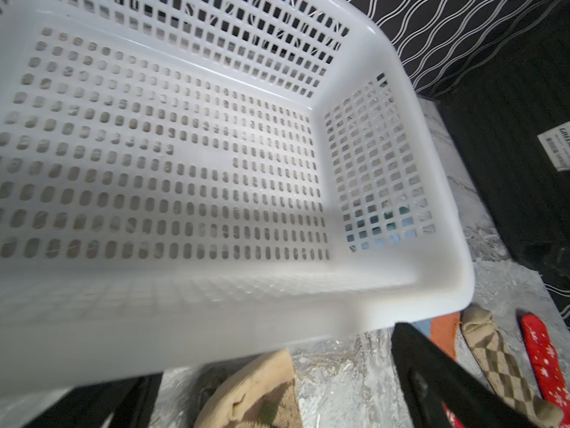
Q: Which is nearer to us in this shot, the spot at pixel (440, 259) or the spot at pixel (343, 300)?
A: The spot at pixel (343, 300)
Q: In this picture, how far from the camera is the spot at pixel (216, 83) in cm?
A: 23.7 cm
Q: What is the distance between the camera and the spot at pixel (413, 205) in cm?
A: 19.0 cm
